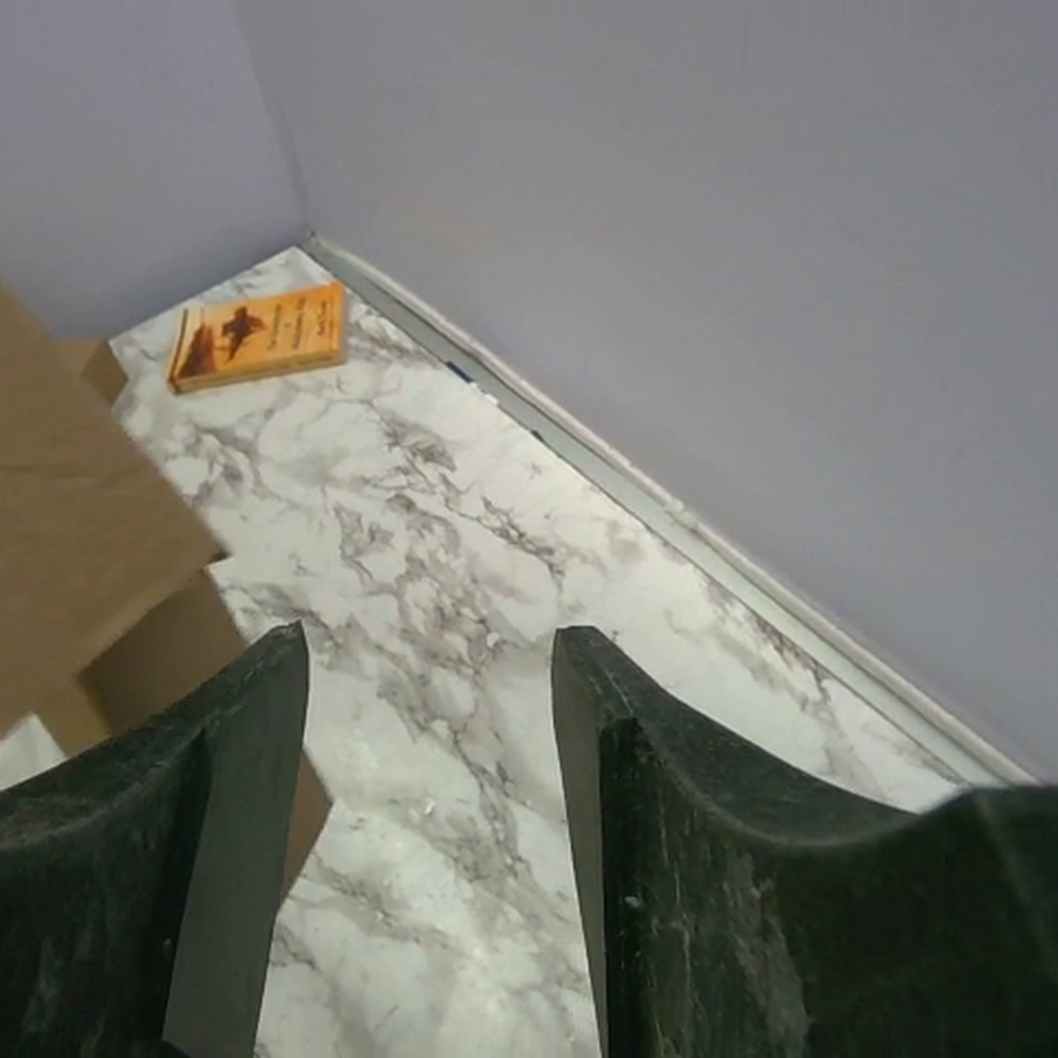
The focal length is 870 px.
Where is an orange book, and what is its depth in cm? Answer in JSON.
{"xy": [285, 331], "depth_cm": 85.1}
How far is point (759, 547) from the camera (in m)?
0.603
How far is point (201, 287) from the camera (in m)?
1.007
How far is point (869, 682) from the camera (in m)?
0.533
